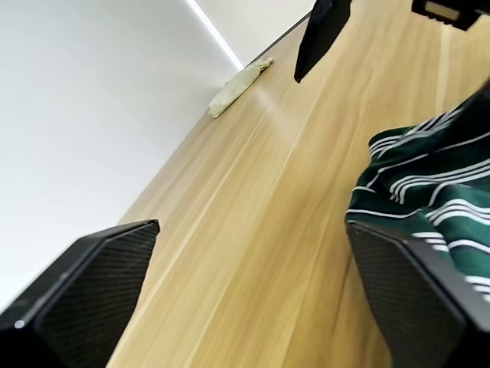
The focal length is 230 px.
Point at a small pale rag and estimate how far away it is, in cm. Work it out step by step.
Pixel: (237, 80)
Edges: (208, 112), (263, 60)
Apparent size = sqrt((263 - 208)^2 + (112 - 60)^2) = 76 px
Physical size: about 21.0 cm
Depth = focal length * physical size / apparent size = 230 * 21.0 / 76 = 63.6 cm
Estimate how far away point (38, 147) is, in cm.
52.7
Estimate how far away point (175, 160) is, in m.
0.70
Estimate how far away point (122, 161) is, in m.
0.66
